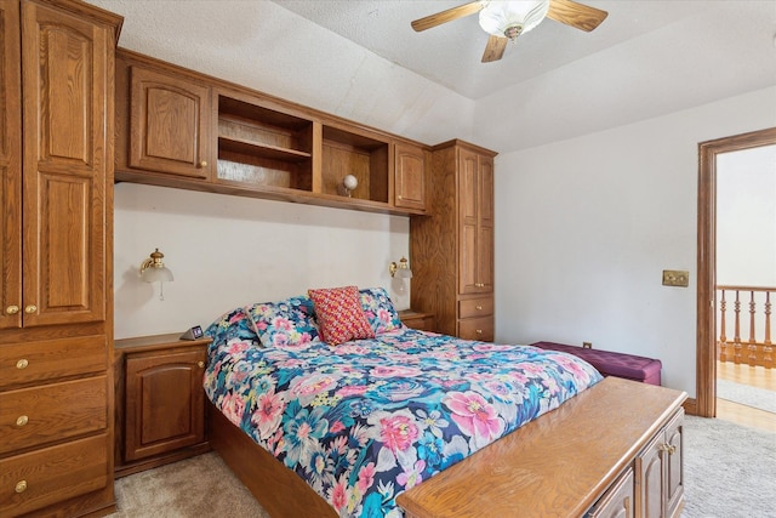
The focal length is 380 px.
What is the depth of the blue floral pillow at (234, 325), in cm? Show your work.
Edge pixels: (205, 335), (246, 315)
True span ≈ 30.9 cm
Apparent span = √((246 − 205)² + (335 − 315)²) = 46 px
Depth = focal length × true span / apparent span = 380 × 30.9 / 46 = 255.3 cm
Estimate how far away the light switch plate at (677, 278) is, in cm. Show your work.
Edge pixels: (662, 277), (689, 279)
True span ≈ 22.1 cm
Apparent span = √((689 − 662)² + (279 − 277)²) = 27 px
Depth = focal length × true span / apparent span = 380 × 22.1 / 27 = 311.0 cm
